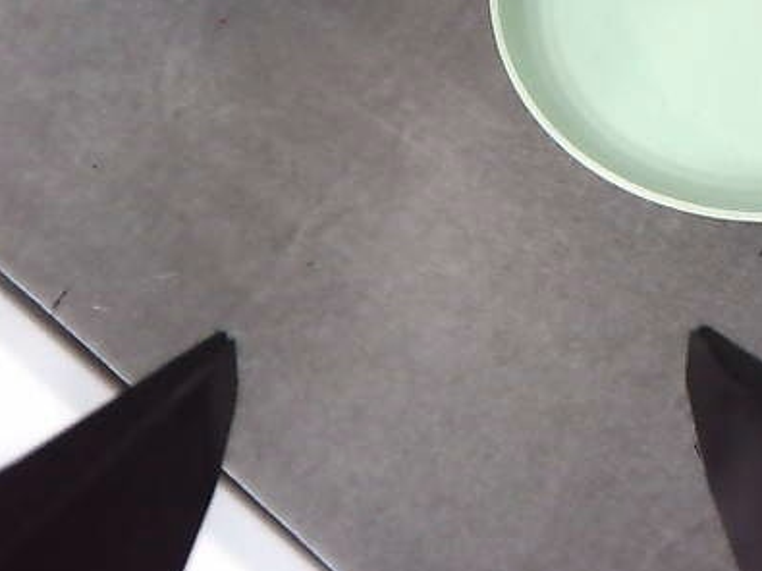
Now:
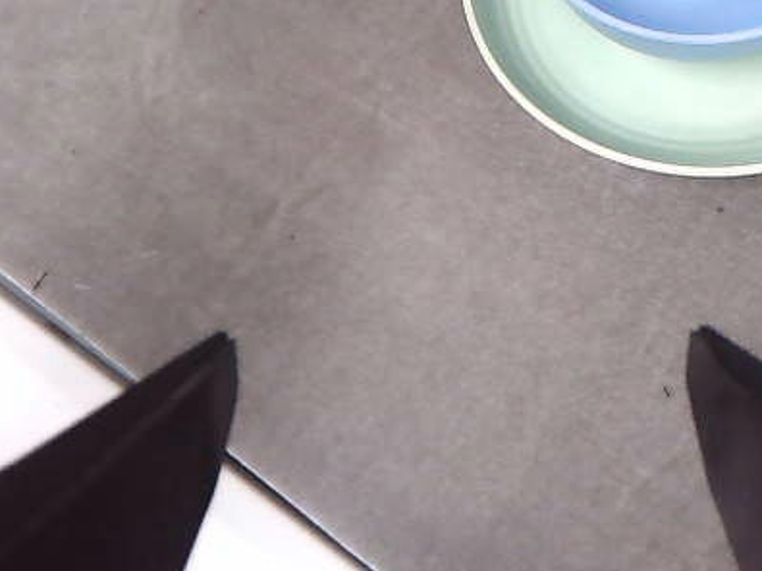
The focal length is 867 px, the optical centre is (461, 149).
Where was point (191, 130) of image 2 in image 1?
[212, 146]
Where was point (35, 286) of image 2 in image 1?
[55, 305]
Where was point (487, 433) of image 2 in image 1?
[505, 482]
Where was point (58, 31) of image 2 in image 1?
[81, 39]
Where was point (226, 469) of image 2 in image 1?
[240, 504]
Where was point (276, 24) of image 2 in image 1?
[300, 36]
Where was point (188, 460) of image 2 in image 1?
on the gripper
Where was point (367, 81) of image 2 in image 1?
[391, 100]
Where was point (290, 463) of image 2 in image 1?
[303, 503]
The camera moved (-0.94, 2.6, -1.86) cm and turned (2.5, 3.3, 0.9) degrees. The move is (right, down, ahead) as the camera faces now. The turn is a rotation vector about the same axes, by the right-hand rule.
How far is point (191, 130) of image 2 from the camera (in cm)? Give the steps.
Same point in image 1: (212, 146)
Lens distortion: small
With the camera's turn undone = (212, 146) rotated by (-2.5, -3.3, -0.9) degrees = (157, 189)
Shift in y = 189 − 130 = 59 px
Pixels from centre = 189 − 149 = 40 px
Depth = (focal length × move down − pixels from centre × move ahead) ÷ shift = (867 × 2.6 − 40 × (-1.86)) ÷ 59 = (2254.2 − (-74.4)) ÷ 59 = 2328.6 ÷ 59 = 39.5 cm
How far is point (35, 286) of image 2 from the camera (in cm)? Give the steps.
Same point in image 1: (55, 305)
Lens distortion: small
With the camera's turn undone = (55, 305) rotated by (-2.5, -3.3, -0.9) degrees = (-9, 357)
Shift in y = 357 − 286 = 71 px
Pixels from centre = 357 − 149 = 208 px
Depth = (focal length × move down − pixels from centre × move ahead) ÷ shift = (867 × 2.6 − 208 × (-1.86)) ÷ 71 = (2254.2 − (-386.88)) ÷ 71 = 2641.08 ÷ 71 = 37.2 cm
